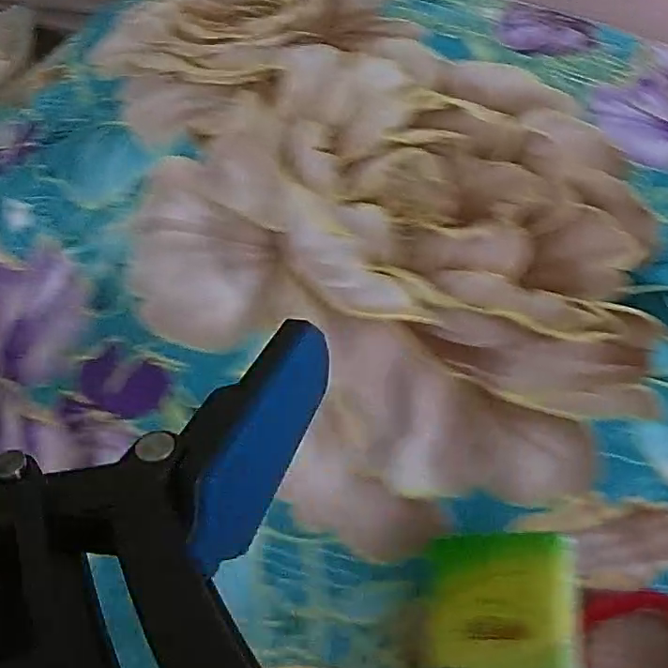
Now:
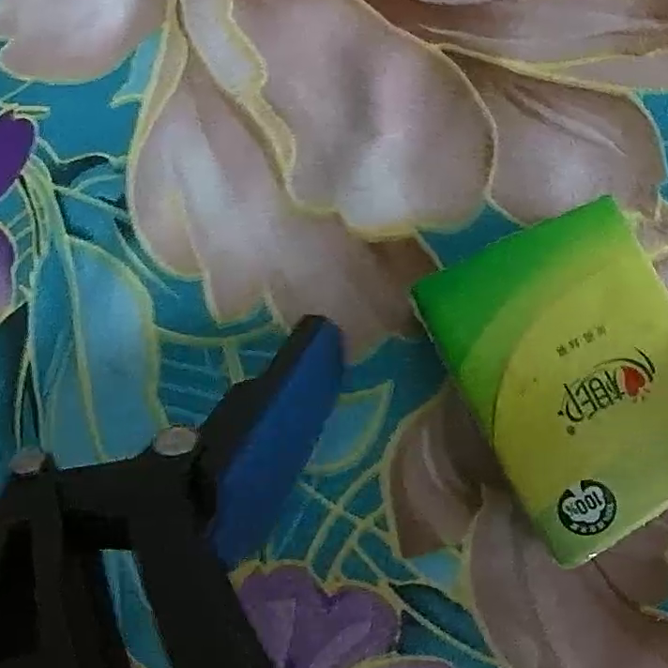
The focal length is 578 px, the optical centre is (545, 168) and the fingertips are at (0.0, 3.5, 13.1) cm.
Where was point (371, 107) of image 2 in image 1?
[410, 414]
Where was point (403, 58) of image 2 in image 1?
[433, 384]
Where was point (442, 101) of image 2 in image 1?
[456, 417]
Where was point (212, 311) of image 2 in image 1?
[301, 523]
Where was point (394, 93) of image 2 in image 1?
[426, 406]
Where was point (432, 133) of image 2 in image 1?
[448, 439]
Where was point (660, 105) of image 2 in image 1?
[600, 428]
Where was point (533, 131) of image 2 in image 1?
[513, 442]
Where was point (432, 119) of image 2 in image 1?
[449, 429]
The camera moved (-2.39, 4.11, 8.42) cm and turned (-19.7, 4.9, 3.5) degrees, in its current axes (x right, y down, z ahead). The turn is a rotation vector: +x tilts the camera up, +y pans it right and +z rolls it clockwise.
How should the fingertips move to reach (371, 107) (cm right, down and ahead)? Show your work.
In image 1: (410, 414)
Lens distortion: too large to triangulate
Estimated depth ≈ 14.2 cm
Right of the camera ≈ -4.4 cm
Down from the camera ≈ -1.6 cm
From the fingertips = (right, down, depth) − fingertips = (-4.4, -1.6, 14.2) − (0.0, 3.5, 13.1) = (-4.4, -5.1, 1.1) cm
Between the fingers? no
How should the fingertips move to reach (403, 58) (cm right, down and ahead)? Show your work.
In image 1: (433, 384)
Lens distortion: too large to triangulate
Estimated depth ≈ 14.8 cm
Right of the camera = (x − centre x) × depth ÷ focal length = (403 − 545) × 14.8 ÷ 578 = -3.6 cm
Down from the camera = (y − centre y) × depth ÷ focal length = (58 − 168) × 14.8 ÷ 578 = -2.8 cm
From the fingertips = (right, down, depth) − fingertips = (-3.6, -2.8, 14.8) − (0.0, 3.5, 13.1) = (-3.6, -6.3, 1.7) cm
Between the fingers? no
